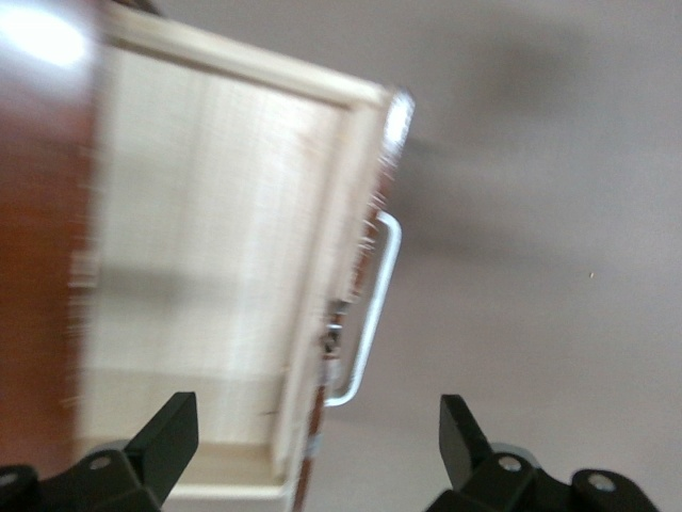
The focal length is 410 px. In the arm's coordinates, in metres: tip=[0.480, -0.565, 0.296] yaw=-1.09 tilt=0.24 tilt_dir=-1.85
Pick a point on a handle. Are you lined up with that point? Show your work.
Handle: at (387, 260)
Spot straight below the gripper: (291, 282)
Error right in the image: about 0.113 m
Error up in the image: about -0.018 m, ignoring height (the point only appears above the landing spot because of the viewpoint)
Image right, in the arm's axes = (cos(yaw), sin(yaw)) = (cos(-1.09), sin(-1.09)) = (0.462, -0.887)
Image up, in the arm's axes = (-sin(yaw), cos(yaw)) = (0.887, 0.462)
Move = error right * image right + error up * image up = 0.113 * (0.462, -0.887) + (-0.018) * (0.887, 0.462) = (0.036, -0.109) m
Target = tip + move = (0.480, -0.565) + (0.036, -0.109) = (0.516, -0.674) m
Distance to move = sqrt(0.036^2 + (-0.109)^2) = 0.115 m
Lined up (within 0.02 m)? 0.115 >= 0.02, so no
